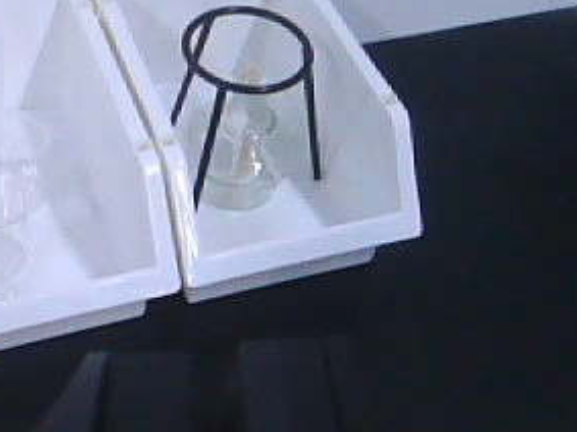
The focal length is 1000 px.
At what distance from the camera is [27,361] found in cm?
58.9

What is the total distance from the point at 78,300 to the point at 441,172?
312 mm

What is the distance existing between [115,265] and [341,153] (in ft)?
0.544

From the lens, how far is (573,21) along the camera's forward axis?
88.8 centimetres

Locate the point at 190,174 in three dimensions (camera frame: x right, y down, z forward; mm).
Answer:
(-61, -26, 625)

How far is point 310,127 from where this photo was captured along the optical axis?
670 millimetres

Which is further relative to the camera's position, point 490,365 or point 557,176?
point 557,176

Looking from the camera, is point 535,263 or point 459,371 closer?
point 459,371

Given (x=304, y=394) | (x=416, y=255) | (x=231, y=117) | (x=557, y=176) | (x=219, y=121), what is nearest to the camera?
(x=304, y=394)

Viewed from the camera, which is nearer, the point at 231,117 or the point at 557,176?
the point at 231,117

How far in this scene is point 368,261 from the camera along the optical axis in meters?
0.679

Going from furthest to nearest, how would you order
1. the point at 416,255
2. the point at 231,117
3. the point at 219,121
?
the point at 416,255 > the point at 231,117 > the point at 219,121

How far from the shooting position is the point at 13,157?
26.82 inches

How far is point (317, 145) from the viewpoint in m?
0.682

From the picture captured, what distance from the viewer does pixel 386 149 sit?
2.044 feet

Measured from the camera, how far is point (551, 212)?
73.5 cm

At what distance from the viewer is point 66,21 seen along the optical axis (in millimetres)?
656

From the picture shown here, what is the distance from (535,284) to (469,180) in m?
0.095

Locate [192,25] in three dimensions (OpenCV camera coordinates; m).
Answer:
(-0.059, -0.118, 0.615)

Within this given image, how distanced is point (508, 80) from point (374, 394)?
1.075 feet

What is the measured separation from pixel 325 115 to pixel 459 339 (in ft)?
0.552

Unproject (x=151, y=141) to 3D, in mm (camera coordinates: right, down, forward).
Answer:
(-79, -43, 577)

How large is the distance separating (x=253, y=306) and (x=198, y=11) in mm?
217
